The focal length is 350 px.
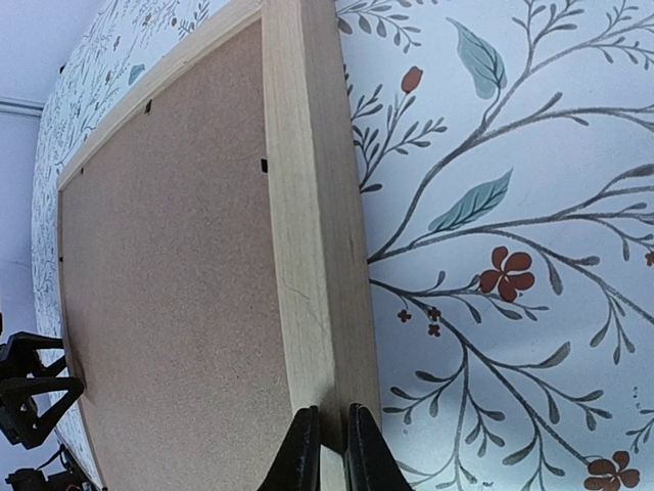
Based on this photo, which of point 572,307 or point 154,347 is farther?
point 154,347

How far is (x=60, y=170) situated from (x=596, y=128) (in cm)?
53.1

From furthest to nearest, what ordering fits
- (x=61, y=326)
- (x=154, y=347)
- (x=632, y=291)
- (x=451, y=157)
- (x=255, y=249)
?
(x=61, y=326)
(x=154, y=347)
(x=255, y=249)
(x=451, y=157)
(x=632, y=291)

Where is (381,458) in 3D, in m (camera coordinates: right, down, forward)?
(0.011, 0.046, 0.065)

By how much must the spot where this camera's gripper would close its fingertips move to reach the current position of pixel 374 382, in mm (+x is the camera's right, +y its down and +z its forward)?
(14, -7, 15)

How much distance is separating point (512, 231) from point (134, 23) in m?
0.348

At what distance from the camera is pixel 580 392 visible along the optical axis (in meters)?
0.075

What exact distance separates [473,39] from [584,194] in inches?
2.31

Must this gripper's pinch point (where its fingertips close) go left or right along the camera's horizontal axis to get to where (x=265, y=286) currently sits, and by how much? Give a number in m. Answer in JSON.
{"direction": "left", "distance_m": 0.024}

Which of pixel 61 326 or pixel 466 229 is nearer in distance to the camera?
pixel 466 229

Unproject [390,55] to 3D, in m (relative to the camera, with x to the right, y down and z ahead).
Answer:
(0.022, -0.066, 0.108)

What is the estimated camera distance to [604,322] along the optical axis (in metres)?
0.072

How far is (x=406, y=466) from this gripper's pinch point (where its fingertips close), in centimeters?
3.9

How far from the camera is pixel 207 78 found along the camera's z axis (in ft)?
0.476

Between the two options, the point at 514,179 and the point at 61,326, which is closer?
the point at 514,179

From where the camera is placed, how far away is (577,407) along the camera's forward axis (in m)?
0.075

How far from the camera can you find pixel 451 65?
0.317 ft

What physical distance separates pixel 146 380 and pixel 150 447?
0.183ft

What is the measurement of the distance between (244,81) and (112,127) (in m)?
0.142

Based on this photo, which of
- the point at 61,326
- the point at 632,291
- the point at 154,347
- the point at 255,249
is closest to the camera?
the point at 632,291

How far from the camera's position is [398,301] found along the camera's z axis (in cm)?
10.8

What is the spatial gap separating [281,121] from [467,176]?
0.197ft

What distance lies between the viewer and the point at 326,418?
0.295ft

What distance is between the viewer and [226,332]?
0.435 ft

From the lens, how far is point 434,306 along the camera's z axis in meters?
0.101

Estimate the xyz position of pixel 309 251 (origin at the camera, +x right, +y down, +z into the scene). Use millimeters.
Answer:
(-6, 2, 98)

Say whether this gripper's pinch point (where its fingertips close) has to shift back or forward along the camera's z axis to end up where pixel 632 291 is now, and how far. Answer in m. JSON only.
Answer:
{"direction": "back", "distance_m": 0.025}
